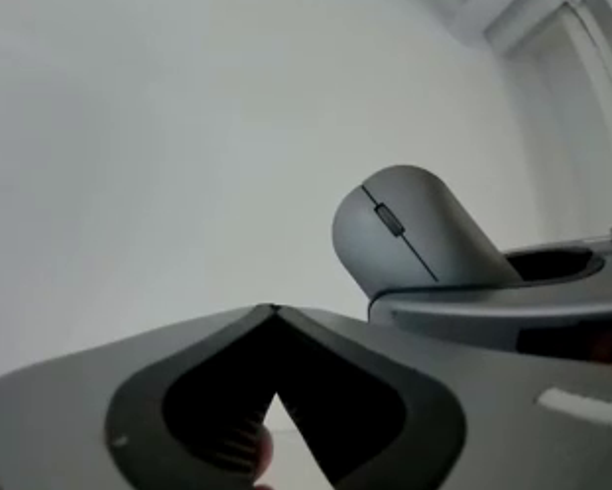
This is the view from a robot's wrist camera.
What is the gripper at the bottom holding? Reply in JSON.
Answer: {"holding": null}
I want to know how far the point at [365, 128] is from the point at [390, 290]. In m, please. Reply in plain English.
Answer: The distance separating the point at [365, 128] and the point at [390, 290] is roughly 0.837 metres.
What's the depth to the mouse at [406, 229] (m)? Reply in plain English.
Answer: The camera is separated from the mouse at [406, 229] by 0.129 metres.
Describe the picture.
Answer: Grey gripper jaws with dark openings fill the bottom of the view, with a grey computer mouse by a grey object on the right and a plain pale surface behind.
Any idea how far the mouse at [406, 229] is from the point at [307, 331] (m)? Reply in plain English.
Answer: Straight-line distance, the mouse at [406, 229] to the point at [307, 331]: 0.062 metres.
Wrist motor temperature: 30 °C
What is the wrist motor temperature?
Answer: 30 °C
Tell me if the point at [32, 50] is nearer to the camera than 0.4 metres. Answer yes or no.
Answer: no
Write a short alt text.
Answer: A grey computer mouse beyond a robot gripper, against a pale background.
